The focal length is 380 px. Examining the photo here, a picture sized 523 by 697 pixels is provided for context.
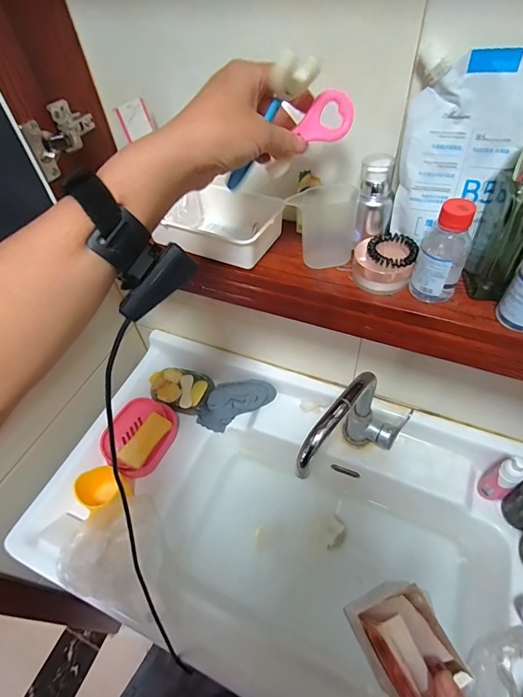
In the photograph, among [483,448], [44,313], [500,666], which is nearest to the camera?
[44,313]

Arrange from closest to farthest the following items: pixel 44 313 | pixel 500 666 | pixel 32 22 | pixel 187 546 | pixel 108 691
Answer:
pixel 44 313, pixel 500 666, pixel 32 22, pixel 187 546, pixel 108 691

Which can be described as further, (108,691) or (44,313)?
(108,691)

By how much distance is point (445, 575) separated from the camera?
2.226ft

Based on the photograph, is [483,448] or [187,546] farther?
[187,546]

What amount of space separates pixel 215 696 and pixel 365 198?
1.401m

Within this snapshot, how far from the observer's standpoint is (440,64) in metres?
0.327

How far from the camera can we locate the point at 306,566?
0.749 m

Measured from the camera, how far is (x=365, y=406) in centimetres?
65.2

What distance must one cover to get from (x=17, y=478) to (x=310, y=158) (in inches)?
29.10

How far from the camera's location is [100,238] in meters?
0.252

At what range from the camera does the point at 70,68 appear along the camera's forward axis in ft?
1.497

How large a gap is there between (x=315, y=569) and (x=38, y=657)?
1.061m

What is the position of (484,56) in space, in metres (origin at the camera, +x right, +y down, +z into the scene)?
(0.185, -0.242, 0.319)

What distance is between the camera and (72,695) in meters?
1.163

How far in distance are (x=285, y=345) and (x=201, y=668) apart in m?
0.535

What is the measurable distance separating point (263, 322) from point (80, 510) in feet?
1.636

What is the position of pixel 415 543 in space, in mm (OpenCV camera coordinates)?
(285, 359, 708)

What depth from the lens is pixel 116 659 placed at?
1198 millimetres

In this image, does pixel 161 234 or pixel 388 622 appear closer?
pixel 388 622

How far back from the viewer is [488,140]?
1.146ft

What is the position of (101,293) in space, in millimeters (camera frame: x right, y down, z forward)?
(-114, -39, 274)

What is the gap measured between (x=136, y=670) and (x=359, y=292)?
1376mm
